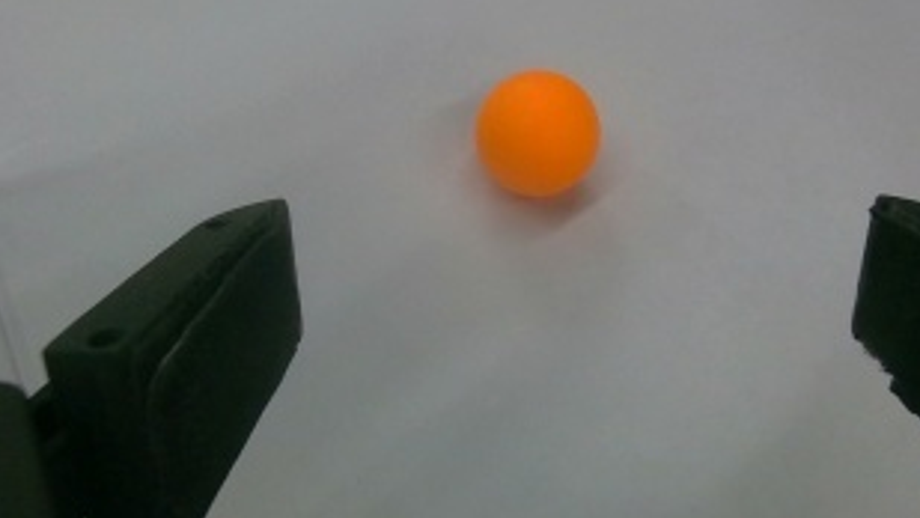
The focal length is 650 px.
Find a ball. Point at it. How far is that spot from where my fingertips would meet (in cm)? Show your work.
Where the fingertips would meet: pixel (567, 230), depth ≈ 11.4 cm
Ball: pixel (540, 132), depth ≈ 19.3 cm
Ahead = object depth − fingertip depth = 19.3 − 11.4 = 7.9 cm
Right of the fingertips ≈ -0.1 cm
Down from the fingertips ≈ -2.4 cm
Total distance = √(ahead² + right² + down²) = √(7.9² + (-0.1)² + (-2.4)²) = 8.3 cm
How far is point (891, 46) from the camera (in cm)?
29.1
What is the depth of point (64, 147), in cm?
20.4
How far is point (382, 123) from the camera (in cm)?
22.7
